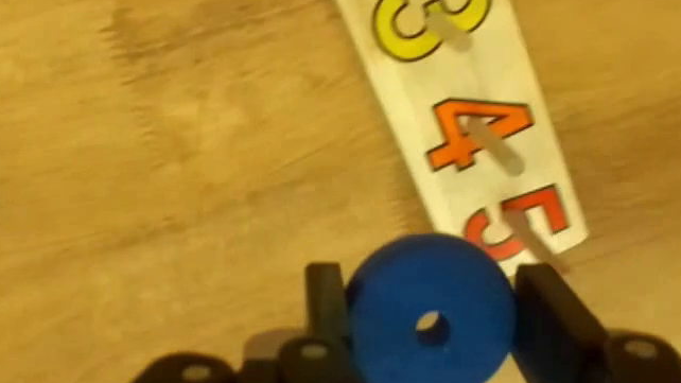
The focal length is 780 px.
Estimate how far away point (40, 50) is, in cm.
26.1
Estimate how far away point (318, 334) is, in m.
0.13
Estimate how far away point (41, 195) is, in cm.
28.3
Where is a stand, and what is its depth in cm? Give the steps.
Position in the image: (367, 6)
Edge pixels: (363, 69), (513, 6)
Size in the image = √((513 - 363)² + (69 - 6)²) = 163 px
True size ≈ 5.5 cm
Depth = focal length · true size / size in the image = 780 · 5.5 / 163 = 26.3 cm
